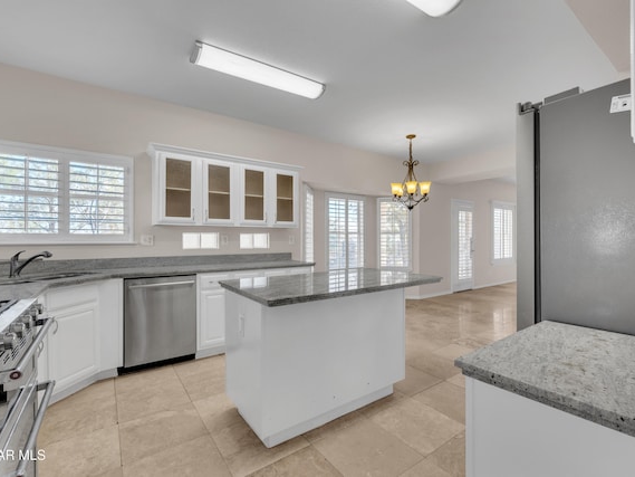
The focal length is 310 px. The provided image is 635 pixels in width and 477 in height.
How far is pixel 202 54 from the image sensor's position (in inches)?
95.8

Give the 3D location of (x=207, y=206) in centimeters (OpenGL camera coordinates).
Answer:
(-122, 36, -346)

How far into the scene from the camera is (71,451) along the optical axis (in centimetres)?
180

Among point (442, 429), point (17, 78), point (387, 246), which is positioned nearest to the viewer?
point (442, 429)

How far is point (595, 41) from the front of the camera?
2145mm

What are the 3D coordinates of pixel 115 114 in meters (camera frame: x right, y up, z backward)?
(-2.06, 1.27, -3.22)

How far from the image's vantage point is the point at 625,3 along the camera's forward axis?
1631 mm

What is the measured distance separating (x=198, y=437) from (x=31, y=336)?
3.59ft

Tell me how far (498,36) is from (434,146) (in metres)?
2.78

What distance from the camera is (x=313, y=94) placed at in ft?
10.0

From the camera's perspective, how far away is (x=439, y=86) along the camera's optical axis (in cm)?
302

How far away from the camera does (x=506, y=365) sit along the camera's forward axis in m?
0.80

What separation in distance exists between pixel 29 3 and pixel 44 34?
1.11 ft

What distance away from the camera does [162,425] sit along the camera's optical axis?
2.05m

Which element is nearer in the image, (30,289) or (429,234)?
(30,289)

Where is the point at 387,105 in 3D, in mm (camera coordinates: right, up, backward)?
(797, 1498, -3481)

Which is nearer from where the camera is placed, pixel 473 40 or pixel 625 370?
pixel 625 370

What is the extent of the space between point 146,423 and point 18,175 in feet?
8.02

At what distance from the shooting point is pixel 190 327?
3067mm

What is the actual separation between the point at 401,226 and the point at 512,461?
17.9ft

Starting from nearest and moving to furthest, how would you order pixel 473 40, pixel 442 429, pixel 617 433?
pixel 617 433, pixel 442 429, pixel 473 40

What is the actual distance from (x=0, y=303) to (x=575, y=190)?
2560mm

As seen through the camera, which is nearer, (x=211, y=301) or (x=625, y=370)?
(x=625, y=370)
